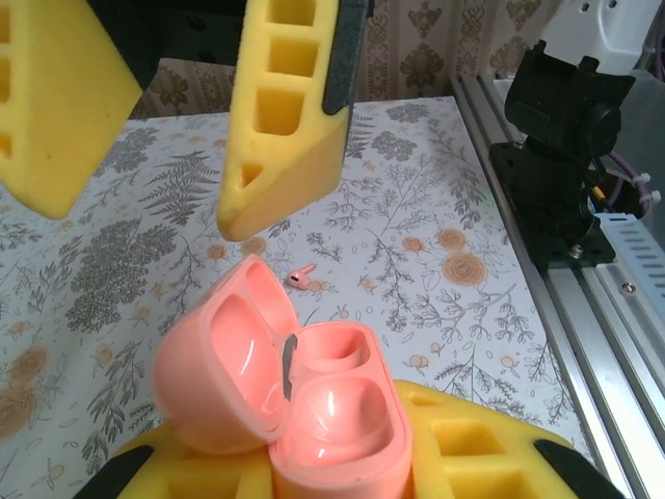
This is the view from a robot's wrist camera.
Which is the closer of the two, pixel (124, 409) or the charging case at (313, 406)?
The charging case at (313, 406) is closer to the camera.
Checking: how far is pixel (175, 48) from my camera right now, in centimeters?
I'd estimate 14.4 centimetres.
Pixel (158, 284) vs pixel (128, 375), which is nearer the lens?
The closer one is pixel (128, 375).
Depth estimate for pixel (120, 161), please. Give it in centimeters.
It's 56.7 centimetres away.
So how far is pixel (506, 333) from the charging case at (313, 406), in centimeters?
It comes to 29.6 centimetres.
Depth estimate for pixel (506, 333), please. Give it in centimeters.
Roughly 32.8 centimetres.
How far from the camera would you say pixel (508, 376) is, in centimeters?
30.2 centimetres.
